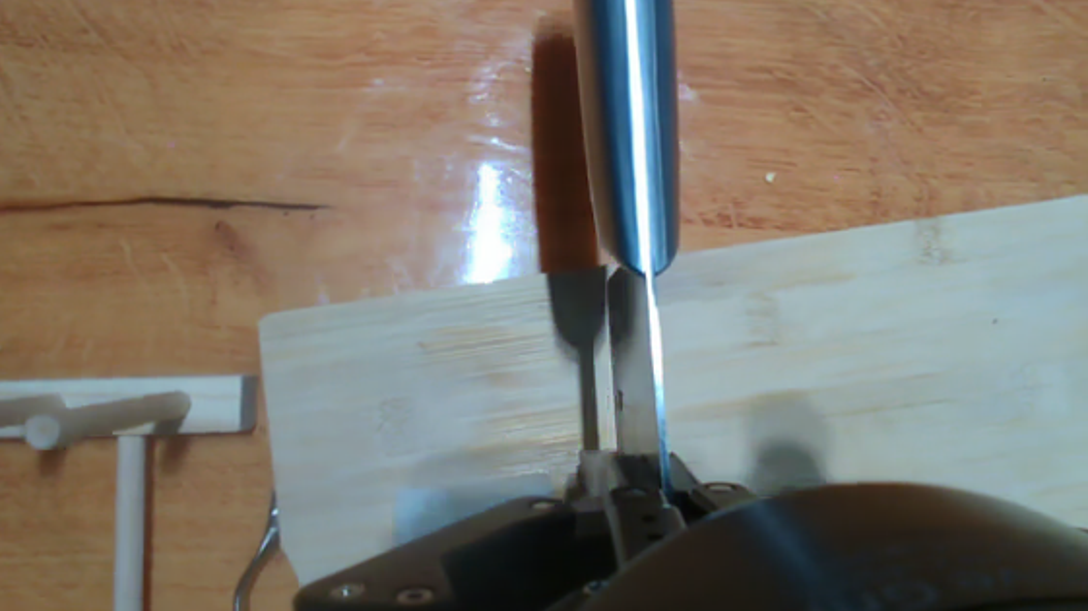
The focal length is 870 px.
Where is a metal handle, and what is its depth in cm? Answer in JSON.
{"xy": [642, 185], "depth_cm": 18.0}
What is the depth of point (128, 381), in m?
0.304
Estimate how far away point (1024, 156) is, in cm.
33.3
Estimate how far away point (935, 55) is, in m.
0.337
